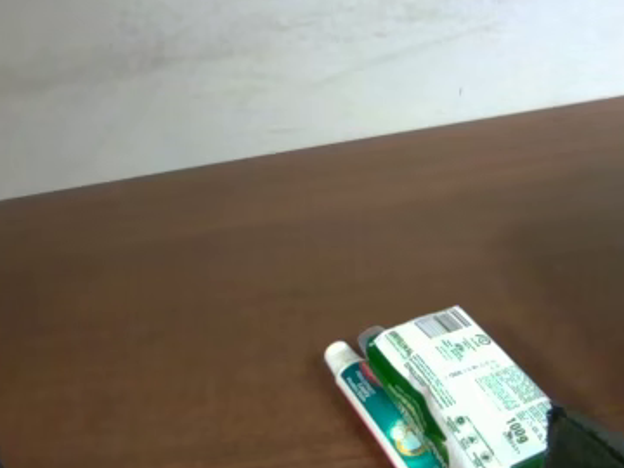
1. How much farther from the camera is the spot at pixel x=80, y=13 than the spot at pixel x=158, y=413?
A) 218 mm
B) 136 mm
A)
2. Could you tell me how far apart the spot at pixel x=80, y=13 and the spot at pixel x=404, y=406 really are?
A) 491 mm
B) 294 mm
A)
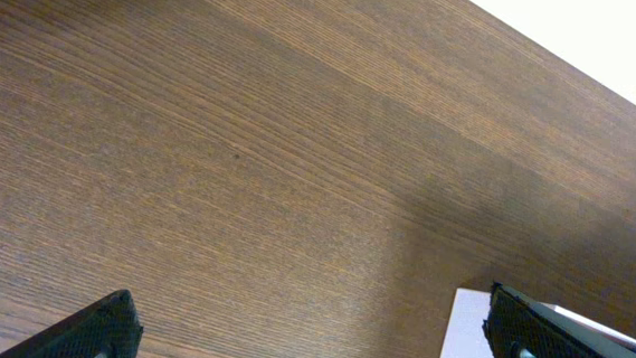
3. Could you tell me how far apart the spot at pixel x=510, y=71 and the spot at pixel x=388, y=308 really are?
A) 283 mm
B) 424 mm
A)
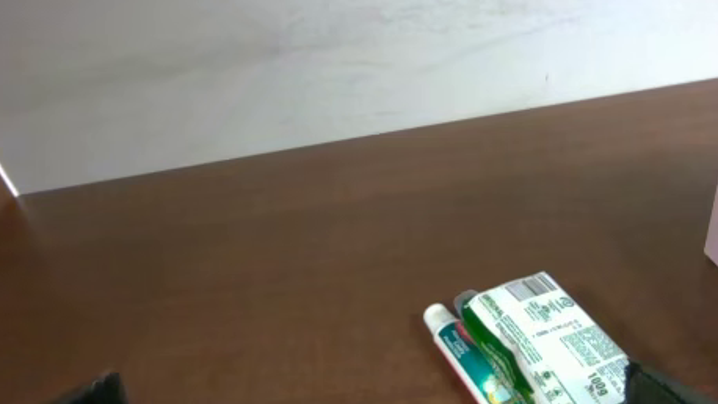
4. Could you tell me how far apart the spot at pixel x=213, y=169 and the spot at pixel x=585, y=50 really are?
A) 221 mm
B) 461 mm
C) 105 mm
B)
